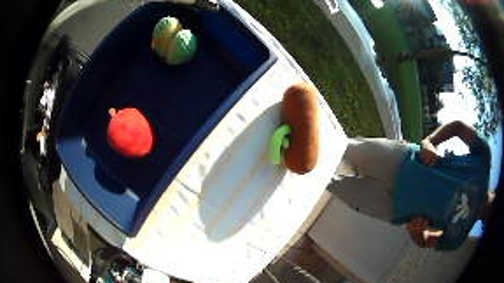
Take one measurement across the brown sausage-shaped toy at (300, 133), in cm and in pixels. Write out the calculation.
True size: about 18.5 cm
Opposite edges: (299, 84), (302, 172)
Size in the image = sqrt((302 - 299)^2 + (172 - 84)^2) = 88 px
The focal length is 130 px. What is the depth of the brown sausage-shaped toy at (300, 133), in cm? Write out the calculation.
Distance from the camera = focal length * true size / size in the image = 130 * 18.5 / 88 = 27.3 cm
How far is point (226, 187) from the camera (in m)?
0.277
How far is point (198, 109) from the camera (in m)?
0.236
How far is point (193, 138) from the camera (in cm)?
15.6
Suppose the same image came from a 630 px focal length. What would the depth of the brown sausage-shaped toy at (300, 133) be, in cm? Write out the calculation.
Distance from the camera = focal length * true size / size in the image = 630 * 18.5 / 88 = 132.4 cm
